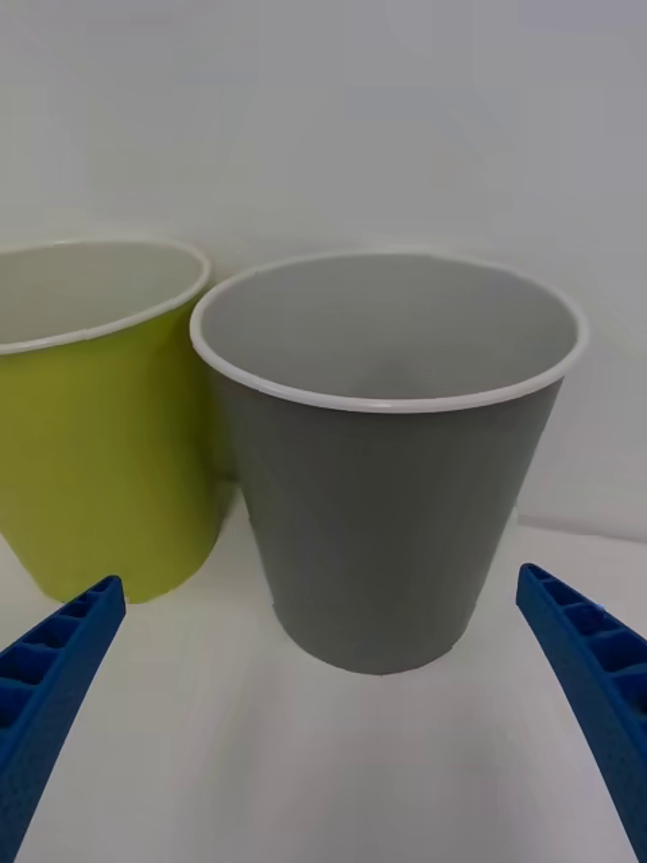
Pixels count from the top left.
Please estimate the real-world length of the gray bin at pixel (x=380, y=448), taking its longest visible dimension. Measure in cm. Estimated 25.9 cm.
